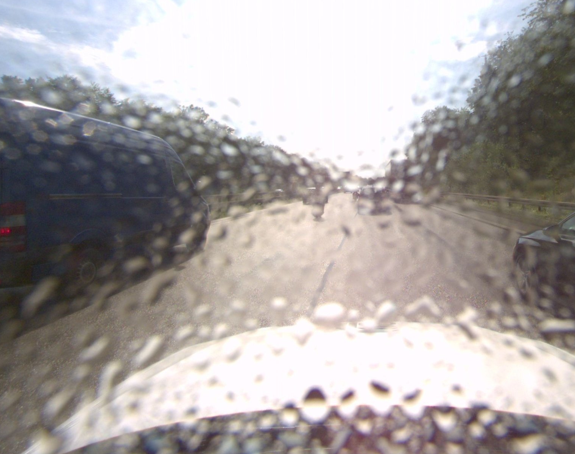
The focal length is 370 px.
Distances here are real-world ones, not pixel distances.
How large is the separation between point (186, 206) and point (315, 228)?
19.8ft

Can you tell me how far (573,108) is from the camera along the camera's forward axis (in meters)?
27.1

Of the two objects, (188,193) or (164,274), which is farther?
(188,193)

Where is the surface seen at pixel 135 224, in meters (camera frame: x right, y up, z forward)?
(-2.48, 0.09, 6.96)

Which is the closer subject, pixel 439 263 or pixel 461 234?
pixel 439 263

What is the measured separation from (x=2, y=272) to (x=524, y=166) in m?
31.3

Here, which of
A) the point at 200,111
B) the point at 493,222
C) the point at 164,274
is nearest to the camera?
the point at 164,274

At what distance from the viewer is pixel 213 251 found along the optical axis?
957 cm

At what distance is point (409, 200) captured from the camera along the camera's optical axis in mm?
32346

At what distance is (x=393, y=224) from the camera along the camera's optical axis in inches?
552

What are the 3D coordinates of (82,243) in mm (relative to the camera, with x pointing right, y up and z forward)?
(-2769, -189, 5914)

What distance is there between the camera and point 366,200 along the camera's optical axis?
19539mm

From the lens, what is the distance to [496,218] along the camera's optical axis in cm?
1501

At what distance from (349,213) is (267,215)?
460 centimetres

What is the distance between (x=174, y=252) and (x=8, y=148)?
162 inches

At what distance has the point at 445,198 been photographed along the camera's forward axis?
36.8m

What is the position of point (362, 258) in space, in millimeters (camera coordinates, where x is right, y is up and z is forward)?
(1619, -665, 7636)

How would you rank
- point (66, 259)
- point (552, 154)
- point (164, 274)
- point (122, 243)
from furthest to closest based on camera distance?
1. point (552, 154)
2. point (164, 274)
3. point (122, 243)
4. point (66, 259)

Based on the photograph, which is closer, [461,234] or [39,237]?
[39,237]

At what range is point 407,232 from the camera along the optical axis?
1153 cm

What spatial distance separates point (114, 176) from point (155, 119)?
67.0 metres

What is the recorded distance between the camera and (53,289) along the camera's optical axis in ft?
17.7

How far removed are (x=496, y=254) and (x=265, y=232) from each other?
7736 millimetres
